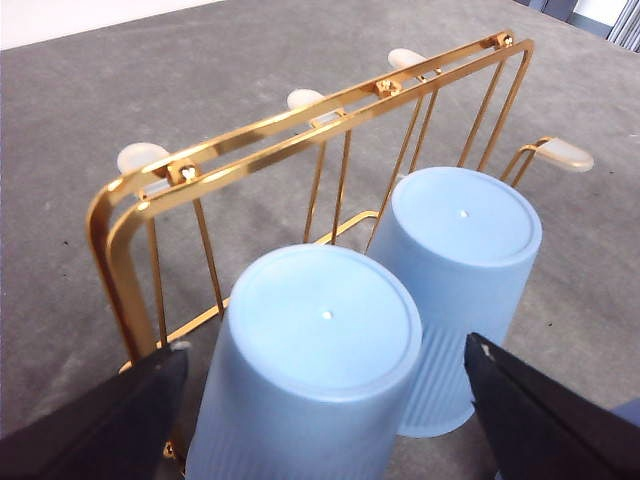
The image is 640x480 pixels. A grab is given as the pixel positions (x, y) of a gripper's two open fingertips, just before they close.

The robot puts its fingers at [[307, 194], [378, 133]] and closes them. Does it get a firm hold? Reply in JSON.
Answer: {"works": false, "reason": "too_narrow"}

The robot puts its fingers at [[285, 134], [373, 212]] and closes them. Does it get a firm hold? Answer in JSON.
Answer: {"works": true}

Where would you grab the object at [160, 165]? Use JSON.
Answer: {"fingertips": [[376, 118], [424, 154]]}

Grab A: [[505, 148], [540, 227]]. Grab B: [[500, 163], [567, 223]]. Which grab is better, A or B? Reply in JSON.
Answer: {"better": "B", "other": "blocked"}

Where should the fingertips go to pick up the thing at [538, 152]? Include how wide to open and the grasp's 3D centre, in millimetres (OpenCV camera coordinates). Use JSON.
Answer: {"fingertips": [[500, 202], [557, 183]], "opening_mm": 44, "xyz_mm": [107, -26, 242]}

